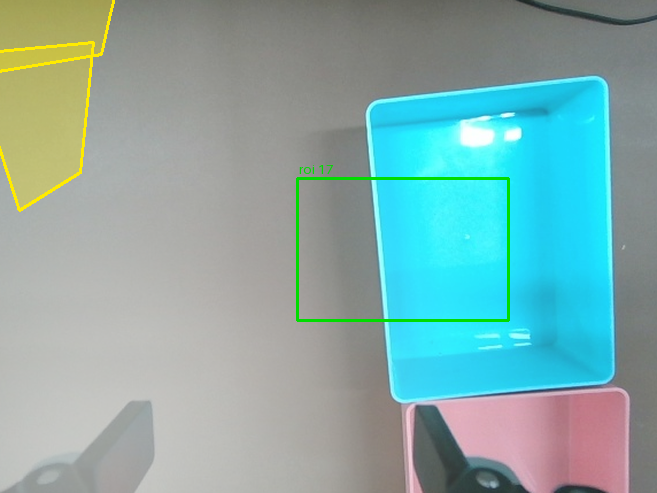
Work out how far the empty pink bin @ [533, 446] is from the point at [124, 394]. 54.6 centimeters
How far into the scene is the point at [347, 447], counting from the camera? 58.6 centimeters
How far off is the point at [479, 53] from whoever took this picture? 54.1 centimeters
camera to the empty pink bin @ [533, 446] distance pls 58.6 centimeters
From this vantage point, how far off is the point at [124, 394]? 57.8 centimeters
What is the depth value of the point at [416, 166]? 55.3 centimeters
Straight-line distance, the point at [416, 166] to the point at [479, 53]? 15.3 centimeters
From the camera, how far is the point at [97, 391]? 57.7 centimeters
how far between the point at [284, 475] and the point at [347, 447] 9.4 centimeters
